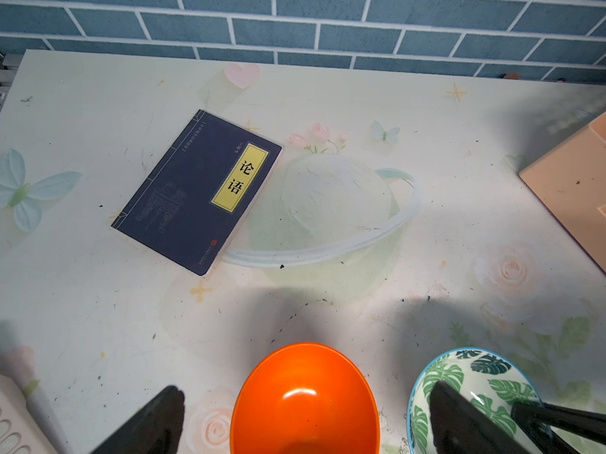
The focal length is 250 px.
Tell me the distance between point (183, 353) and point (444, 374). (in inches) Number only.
10.5
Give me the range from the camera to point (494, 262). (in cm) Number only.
31.5
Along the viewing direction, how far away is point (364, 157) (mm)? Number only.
354
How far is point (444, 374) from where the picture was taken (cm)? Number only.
24.6
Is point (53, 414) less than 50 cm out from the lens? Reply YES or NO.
YES
